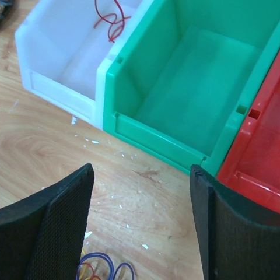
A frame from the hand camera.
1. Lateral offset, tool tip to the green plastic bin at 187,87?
right by 4.5 centimetres
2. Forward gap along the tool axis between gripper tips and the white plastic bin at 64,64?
20.1 centimetres
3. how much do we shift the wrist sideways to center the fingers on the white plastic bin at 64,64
left by 10.8 centimetres
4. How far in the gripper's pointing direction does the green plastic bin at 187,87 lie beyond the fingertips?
14.7 centimetres
